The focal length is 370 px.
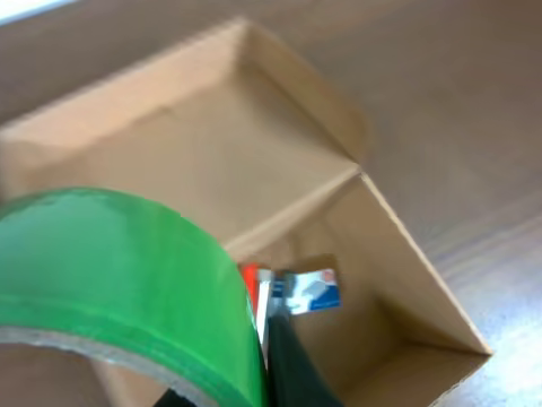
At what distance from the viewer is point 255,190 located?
23.4 centimetres

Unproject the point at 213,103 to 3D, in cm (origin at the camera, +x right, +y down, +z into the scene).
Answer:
(-4.3, -7.6, 27.6)

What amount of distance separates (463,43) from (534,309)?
27.7 cm

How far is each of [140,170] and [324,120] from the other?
133 mm

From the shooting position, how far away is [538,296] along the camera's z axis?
33.3 cm

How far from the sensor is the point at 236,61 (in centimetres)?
27.9

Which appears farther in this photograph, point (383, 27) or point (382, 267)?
point (383, 27)

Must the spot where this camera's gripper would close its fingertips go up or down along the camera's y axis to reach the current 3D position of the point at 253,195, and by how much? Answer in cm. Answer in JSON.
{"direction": "up", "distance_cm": 3.9}

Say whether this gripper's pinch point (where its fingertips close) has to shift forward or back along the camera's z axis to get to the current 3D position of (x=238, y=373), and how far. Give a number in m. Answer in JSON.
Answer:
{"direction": "back", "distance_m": 0.027}

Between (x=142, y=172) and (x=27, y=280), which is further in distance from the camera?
(x=142, y=172)

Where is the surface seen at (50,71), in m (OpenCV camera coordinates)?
(-0.216, -0.128, 0.345)

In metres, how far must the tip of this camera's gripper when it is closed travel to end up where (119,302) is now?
0.041

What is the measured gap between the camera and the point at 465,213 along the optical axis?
13.71 inches

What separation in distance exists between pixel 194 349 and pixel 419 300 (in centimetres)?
23.3

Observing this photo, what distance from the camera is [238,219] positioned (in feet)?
0.737

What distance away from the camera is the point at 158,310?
6.7 cm

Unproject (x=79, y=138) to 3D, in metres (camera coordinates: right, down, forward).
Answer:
(-0.137, -0.047, 0.255)

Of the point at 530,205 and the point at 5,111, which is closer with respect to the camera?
the point at 5,111

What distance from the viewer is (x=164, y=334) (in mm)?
63

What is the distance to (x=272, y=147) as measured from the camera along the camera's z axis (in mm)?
251

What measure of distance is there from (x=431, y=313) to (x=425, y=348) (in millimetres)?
42

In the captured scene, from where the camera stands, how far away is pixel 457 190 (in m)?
0.354

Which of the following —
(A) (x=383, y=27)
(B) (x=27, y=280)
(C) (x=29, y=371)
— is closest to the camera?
(B) (x=27, y=280)

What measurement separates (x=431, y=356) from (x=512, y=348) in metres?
0.111

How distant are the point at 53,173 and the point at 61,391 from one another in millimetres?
167

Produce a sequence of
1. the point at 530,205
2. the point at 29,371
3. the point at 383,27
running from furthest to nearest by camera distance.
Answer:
the point at 383,27 > the point at 530,205 > the point at 29,371

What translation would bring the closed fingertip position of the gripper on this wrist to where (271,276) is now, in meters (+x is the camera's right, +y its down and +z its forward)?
(0.006, 0.027, 0.211)
